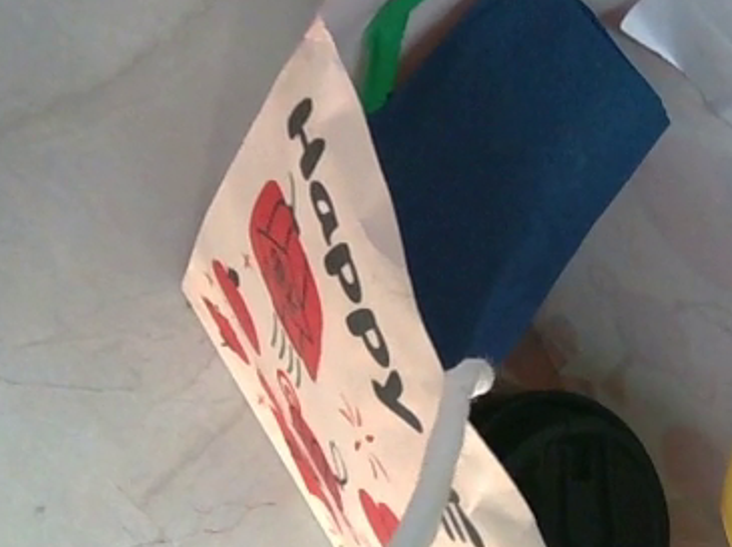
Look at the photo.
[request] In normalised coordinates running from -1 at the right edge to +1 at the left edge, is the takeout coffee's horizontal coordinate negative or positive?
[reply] Negative
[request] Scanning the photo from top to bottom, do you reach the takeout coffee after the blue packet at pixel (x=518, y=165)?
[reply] Yes
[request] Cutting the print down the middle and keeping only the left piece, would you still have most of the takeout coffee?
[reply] No
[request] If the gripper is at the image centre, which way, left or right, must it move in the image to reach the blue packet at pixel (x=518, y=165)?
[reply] Right
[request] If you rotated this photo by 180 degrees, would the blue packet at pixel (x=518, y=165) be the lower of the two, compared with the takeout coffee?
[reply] Yes
